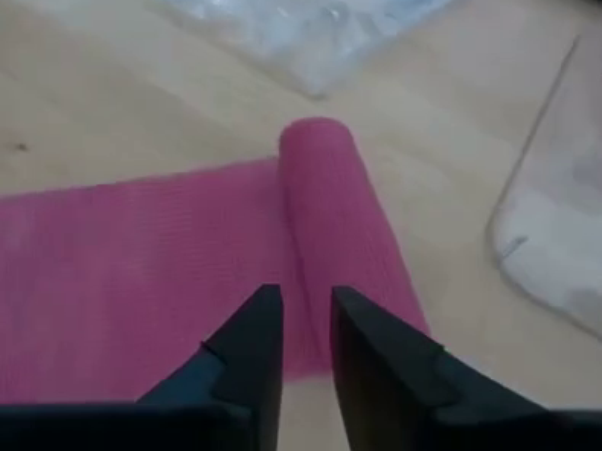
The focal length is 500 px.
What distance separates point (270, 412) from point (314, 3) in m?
0.286

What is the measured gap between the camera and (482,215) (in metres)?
0.237

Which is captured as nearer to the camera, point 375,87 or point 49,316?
point 49,316

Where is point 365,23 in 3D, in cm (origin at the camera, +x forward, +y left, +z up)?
(29.7, -3.8, 12.1)

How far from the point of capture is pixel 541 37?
30.7 centimetres

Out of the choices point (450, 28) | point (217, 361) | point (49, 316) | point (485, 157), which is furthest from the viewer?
point (450, 28)

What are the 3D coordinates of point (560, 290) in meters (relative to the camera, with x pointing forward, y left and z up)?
(0.222, -0.111, -0.028)

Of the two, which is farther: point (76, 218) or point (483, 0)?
point (483, 0)

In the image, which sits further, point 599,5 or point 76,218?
point 599,5

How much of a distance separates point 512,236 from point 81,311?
0.624 ft

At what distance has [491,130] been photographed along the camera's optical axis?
265 millimetres

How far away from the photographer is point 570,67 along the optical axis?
295mm

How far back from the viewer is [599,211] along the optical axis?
24.4 cm

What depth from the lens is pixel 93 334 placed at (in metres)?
0.188

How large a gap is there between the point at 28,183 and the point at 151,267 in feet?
0.246

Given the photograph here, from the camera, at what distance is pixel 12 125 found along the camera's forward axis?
23.4 cm

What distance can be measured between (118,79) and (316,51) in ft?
0.365

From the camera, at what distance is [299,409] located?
0.184 m

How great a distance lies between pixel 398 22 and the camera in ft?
0.987

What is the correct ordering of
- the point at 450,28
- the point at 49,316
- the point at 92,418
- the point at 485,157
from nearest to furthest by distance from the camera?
the point at 92,418
the point at 49,316
the point at 485,157
the point at 450,28

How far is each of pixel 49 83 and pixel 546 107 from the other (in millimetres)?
266

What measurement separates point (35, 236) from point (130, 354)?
0.069 m

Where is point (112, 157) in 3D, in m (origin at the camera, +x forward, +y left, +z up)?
(0.230, 0.091, 0.033)
